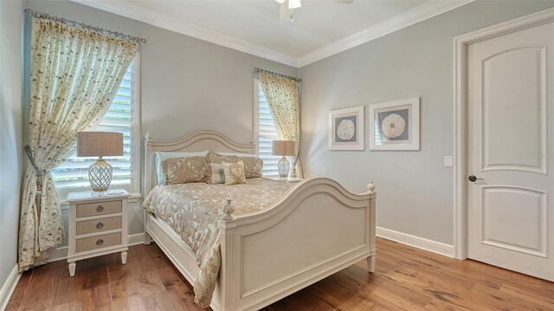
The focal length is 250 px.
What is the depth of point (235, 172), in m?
3.066
